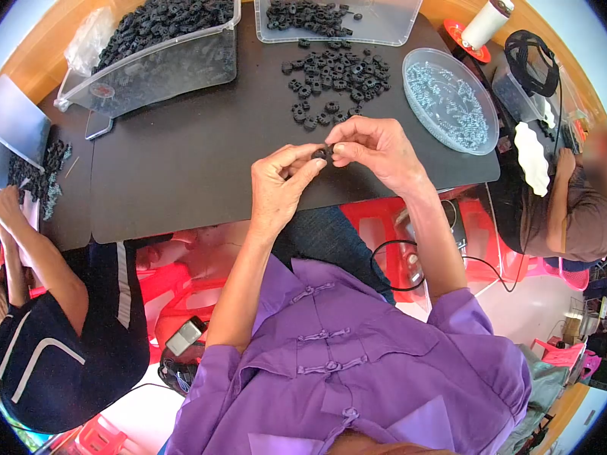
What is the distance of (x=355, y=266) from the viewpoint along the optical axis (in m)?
0.437

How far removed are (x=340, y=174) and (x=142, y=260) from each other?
916 millimetres

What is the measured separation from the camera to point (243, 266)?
27.4cm

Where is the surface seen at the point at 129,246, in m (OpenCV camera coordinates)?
(-0.516, 0.063, 0.548)

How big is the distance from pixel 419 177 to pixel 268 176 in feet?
0.534

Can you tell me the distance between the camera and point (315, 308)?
0.378 m

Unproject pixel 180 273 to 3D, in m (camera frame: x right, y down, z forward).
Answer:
(-0.586, 0.224, 0.982)

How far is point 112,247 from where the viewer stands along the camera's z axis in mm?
488

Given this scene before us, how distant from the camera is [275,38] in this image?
31.5 cm

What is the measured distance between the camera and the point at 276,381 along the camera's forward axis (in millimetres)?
223

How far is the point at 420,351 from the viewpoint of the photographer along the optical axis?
23.1cm

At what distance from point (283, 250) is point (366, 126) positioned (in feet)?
0.977

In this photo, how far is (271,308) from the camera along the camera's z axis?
42.4 cm

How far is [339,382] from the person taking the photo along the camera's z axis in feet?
0.686

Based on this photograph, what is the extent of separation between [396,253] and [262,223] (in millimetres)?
475

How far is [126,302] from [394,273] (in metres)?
0.747

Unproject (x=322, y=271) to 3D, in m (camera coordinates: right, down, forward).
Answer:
(0.036, 0.083, 0.429)
